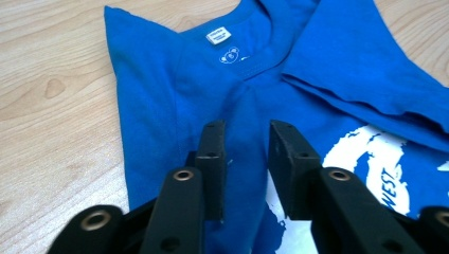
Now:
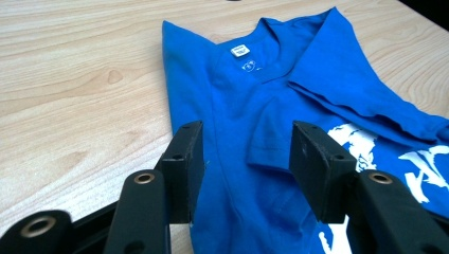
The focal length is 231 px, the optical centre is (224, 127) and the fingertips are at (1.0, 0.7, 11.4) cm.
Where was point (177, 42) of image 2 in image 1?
[126, 35]
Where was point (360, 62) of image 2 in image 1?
[380, 37]
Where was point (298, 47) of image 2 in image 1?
[296, 22]
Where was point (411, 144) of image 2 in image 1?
out of view
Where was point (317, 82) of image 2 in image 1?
[321, 70]
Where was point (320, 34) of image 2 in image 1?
[324, 3]
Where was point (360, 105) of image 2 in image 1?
[382, 98]
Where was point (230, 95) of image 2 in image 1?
[200, 99]
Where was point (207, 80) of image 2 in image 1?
[167, 82]
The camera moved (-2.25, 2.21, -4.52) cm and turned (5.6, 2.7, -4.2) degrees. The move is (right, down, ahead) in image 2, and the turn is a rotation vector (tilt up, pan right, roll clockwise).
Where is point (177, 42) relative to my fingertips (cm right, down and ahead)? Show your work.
Match in image 1: (126, 35)
Lens distortion: small
Corrected for the turn = (126, 35) rotated by (-5.6, -2.7, 4.2) degrees = (123, 52)
Parallax in x = 123 − 177 = -54 px
Pixels from centre = 123 − 224 = -101 px
Depth = (focal length × move right − pixels from centre × move ahead) / parallax = (231 × (-2.25) − (-101) × (-4.52)) / (-54) = (-519.75 − 456.52) / (-54) = -976.27 / (-54) = 18.1 cm
Right of the camera = (x − centre x) × depth / focal length = (177 − 224) × 18.1 / 231 = -3.7 cm
Down from the camera = (y − centre y) × depth / focal length = (42 − 127) × 18.1 / 231 = -6.7 cm
From the fingertips = (right, down, depth) − fingertips = (-3.7, -6.7, 18.1) − (1.0, 0.7, 11.4) = (-4.7, -7.4, 6.7) cm
Would closing now pinch that exact spot? no
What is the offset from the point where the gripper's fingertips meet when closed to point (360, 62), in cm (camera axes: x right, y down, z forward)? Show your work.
Match in image 1: (380, 37)
Lens distortion: small
Corrected for the turn = (380, 37) rotated by (-5.6, -2.7, 4.2) degrees = (365, 75)
Parallax in y = 75 − 62 = 13 px
Pixels from centre = 75 − 127 = -52 px
Depth = (focal length × move down − pixels from centre × move ahead) / parallax = (231 × 2.21 − (-52) × (-4.52)) / 13 = (510.51 − 235.04) / 13 = 275.47 / 13 = 21.2 cm
Right of the camera = (x − centre x) × depth / focal length = (360 − 224) × 21.2 / 231 = 12.5 cm
Down from the camera = (y − centre y) × depth / focal length = (62 − 127) × 21.2 / 231 = -6.0 cm
From the fingertips = (right, down, depth) − fingertips = (12.5, -6.0, 21.2) − (1.0, 0.7, 11.4) = (11.5, -6.7, 9.8) cm
Would closing now pinch that exact spot? no
